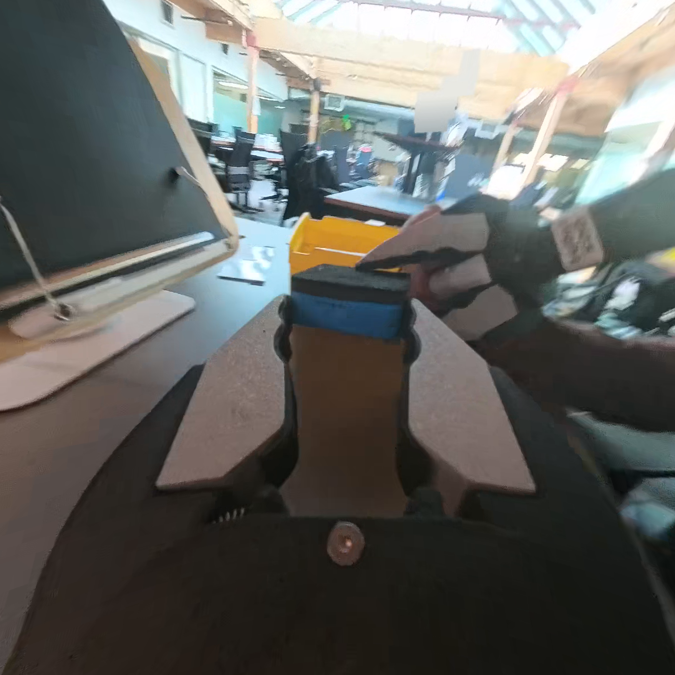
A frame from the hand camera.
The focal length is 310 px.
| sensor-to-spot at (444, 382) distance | 8.6 centimeters. |
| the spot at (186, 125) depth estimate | 37.2 centimeters. |
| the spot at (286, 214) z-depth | 217.0 centimeters. |
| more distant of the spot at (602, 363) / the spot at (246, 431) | The spot at (602, 363). |
